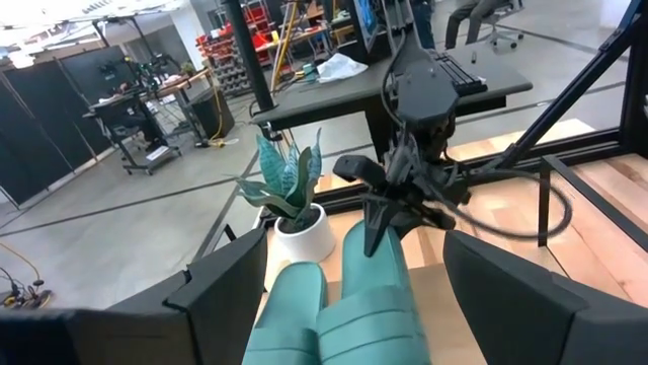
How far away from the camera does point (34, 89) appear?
11.943 ft

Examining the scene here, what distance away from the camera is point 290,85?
1.189 metres

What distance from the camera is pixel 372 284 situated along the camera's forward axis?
38.4 cm

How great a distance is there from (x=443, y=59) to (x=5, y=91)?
14.775 ft

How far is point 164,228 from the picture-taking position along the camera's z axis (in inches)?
100.52

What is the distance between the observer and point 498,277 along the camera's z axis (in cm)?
7.7

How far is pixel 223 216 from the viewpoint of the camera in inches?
95.58

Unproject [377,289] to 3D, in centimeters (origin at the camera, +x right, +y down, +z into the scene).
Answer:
(5.1, 10.6, 33.5)

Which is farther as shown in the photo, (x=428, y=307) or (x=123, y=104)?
(x=123, y=104)

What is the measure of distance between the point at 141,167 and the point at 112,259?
5.509 ft

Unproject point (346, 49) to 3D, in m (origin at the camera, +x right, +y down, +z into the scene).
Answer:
(0.068, -0.468, 1.124)

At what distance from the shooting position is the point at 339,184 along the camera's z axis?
2.578 ft

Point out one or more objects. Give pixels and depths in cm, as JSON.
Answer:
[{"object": "bench", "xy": [618, 183], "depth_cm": 53.6}, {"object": "potted plant", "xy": [289, 198], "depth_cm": 52.2}]

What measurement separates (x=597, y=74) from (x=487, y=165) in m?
0.223

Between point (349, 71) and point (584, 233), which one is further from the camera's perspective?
point (349, 71)

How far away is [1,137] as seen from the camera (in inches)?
137.65

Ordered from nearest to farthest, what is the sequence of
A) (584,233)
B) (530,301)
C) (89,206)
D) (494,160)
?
(530,301)
(584,233)
(494,160)
(89,206)

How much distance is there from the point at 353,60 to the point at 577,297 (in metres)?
1.150
